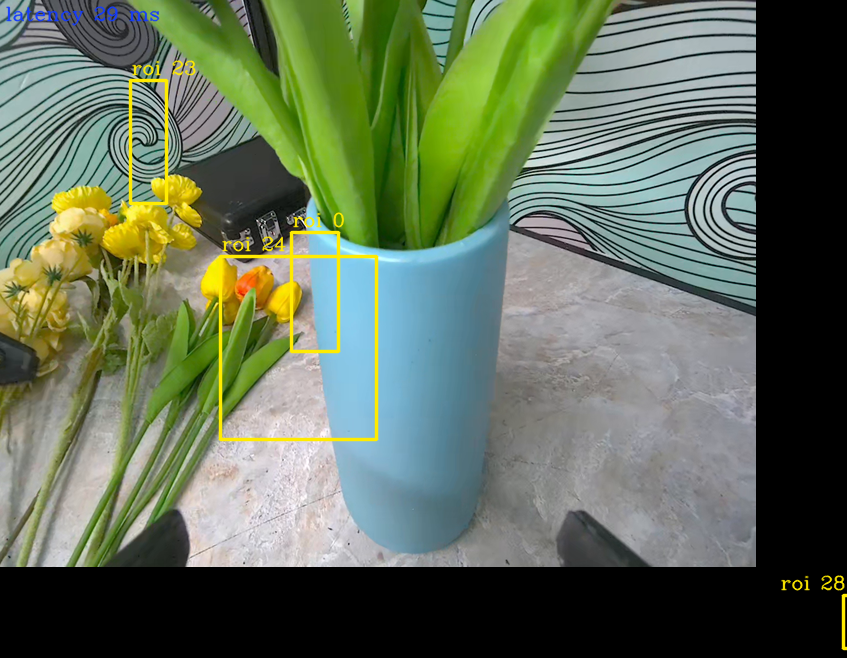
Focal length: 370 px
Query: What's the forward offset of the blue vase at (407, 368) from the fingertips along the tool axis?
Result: Approx. 5.9 centimetres.
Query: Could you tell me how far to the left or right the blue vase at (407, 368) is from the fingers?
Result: 1.5 centimetres right.
